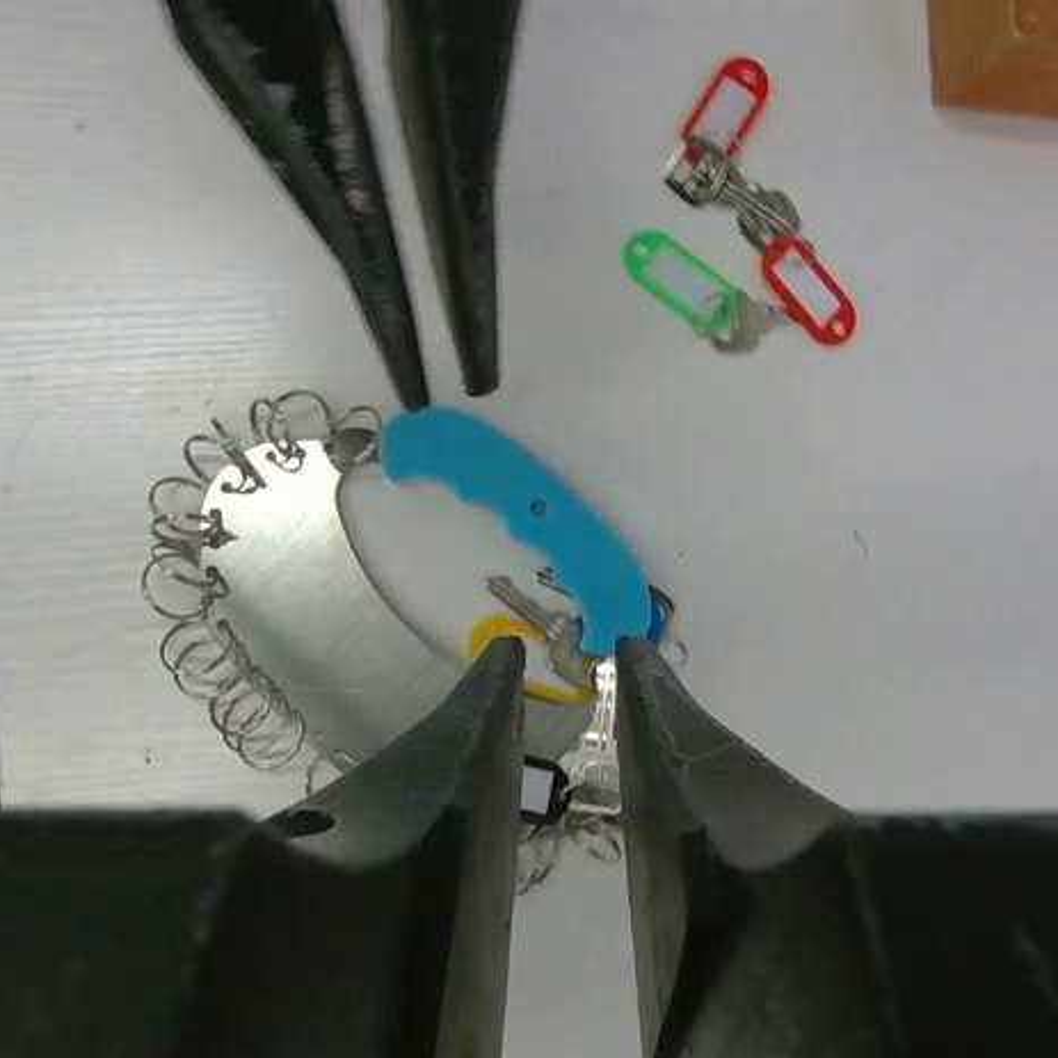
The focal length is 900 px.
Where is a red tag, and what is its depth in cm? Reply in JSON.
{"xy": [807, 291], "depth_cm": 34.7}
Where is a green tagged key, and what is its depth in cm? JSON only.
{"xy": [661, 263], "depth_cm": 33.5}
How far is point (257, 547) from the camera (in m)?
0.30
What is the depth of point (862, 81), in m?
0.36
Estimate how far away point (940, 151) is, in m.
0.37
